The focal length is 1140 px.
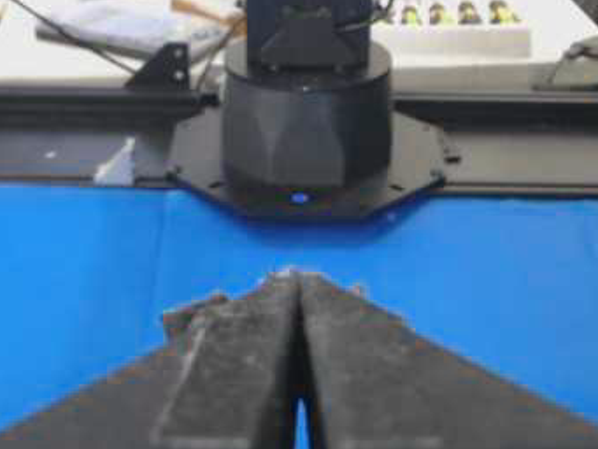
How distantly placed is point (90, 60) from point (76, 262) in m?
0.372

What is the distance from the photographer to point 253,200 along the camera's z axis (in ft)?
2.491

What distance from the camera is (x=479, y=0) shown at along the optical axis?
119.8 cm

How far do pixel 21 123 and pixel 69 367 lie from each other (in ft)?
1.113

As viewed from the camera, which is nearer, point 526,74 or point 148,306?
point 148,306

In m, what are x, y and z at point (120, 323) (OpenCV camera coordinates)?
(-0.103, 0.057, 0.654)

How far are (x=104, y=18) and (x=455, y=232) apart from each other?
50.9 centimetres

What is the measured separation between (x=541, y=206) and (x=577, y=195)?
35 mm

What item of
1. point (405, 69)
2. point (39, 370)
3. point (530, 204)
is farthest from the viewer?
point (405, 69)

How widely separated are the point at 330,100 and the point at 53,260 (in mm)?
205

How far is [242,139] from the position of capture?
0.777m

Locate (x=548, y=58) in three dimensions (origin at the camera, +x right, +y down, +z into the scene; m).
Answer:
(0.235, -0.157, 1.084)

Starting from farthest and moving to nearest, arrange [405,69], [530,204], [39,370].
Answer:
[405,69]
[530,204]
[39,370]

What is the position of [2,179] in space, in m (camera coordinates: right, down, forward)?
(-0.210, -0.032, 0.808)

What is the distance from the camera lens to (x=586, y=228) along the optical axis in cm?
77.3

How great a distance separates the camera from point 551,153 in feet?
2.864

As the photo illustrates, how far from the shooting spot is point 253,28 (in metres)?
0.738

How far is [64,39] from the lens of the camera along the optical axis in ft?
3.557

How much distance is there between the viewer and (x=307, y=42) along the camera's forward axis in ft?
2.424

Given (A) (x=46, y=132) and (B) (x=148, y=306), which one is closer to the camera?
(B) (x=148, y=306)

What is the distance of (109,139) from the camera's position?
2.882 ft

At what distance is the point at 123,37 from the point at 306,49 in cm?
37.9

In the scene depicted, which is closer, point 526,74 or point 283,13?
point 283,13
